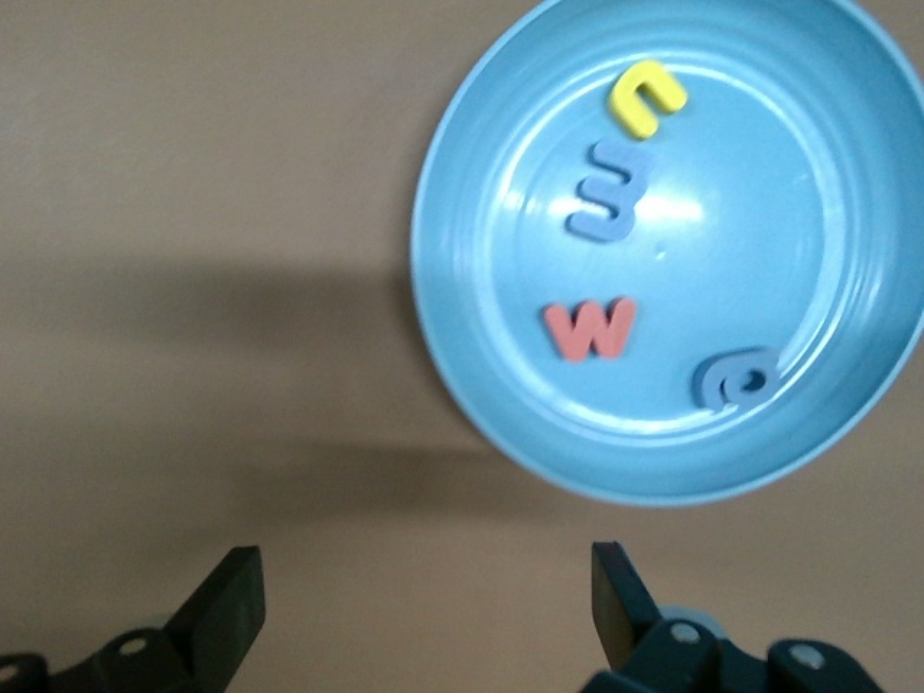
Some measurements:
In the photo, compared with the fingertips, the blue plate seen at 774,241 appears higher.
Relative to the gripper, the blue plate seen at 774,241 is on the right.
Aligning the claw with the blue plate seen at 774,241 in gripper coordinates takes 5.3 in right and 3.7 in up.
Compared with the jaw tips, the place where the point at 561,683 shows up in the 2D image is lower.
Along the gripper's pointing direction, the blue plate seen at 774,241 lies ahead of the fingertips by 2.6 in.
